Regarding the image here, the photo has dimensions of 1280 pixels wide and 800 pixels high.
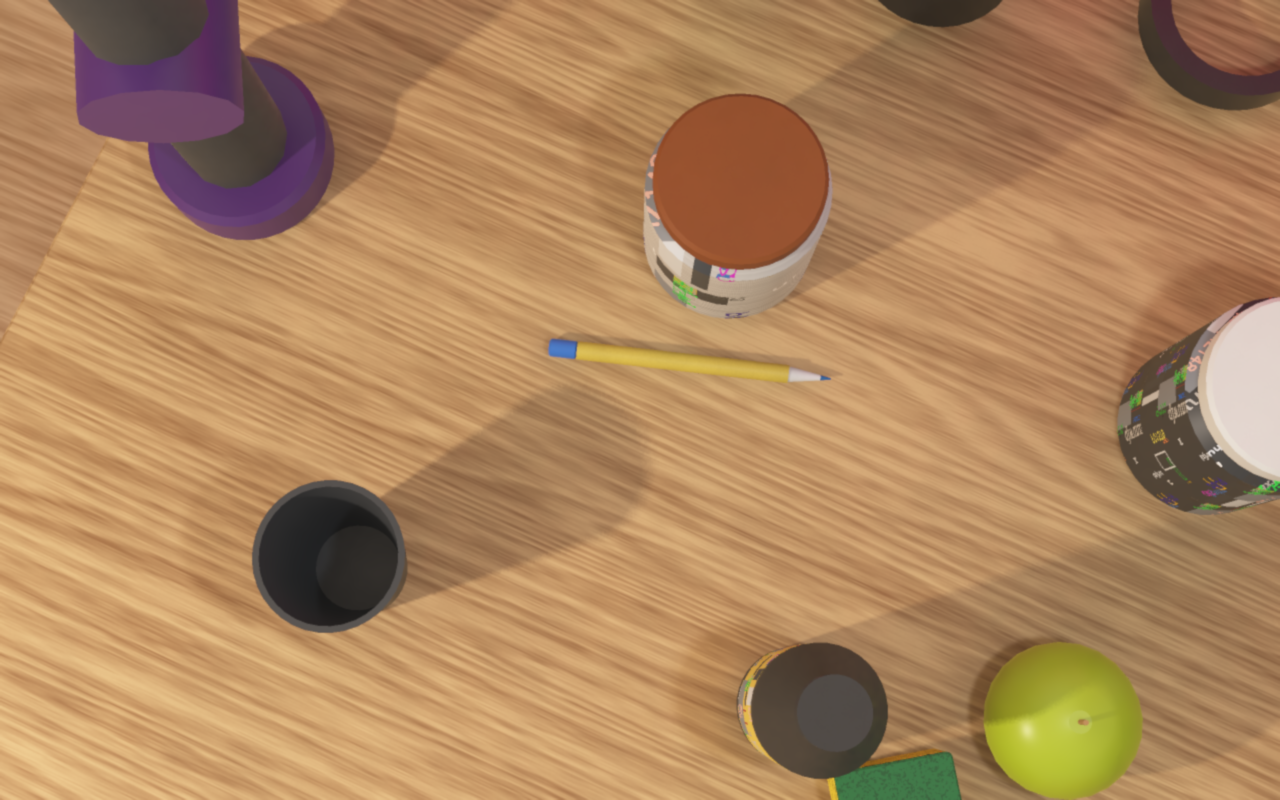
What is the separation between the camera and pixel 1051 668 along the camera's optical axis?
809 millimetres

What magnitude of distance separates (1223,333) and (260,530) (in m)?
0.430

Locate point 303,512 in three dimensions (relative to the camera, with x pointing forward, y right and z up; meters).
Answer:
(0.814, -0.156, -0.052)

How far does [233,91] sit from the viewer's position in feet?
2.347

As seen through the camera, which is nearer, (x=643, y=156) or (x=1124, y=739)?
(x=1124, y=739)

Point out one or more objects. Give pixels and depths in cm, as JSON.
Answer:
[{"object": "jar", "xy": [735, 205], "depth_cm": 78.7}, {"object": "bottle", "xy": [813, 709], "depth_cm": 69.2}]

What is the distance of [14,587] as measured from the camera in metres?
0.870

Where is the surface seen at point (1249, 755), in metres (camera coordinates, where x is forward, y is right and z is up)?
(0.861, 0.298, -0.174)

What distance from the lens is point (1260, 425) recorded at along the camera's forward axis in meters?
0.750

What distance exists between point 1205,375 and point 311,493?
39.7 centimetres

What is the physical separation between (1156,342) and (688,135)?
0.903 ft

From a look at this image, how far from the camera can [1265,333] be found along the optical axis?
0.756 m

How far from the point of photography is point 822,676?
0.694 meters

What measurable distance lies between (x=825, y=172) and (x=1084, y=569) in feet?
0.809

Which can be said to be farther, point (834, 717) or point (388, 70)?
point (388, 70)

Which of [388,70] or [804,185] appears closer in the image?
[804,185]

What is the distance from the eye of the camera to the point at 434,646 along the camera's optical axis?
2.844 feet

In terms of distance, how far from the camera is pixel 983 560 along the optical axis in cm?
87.5
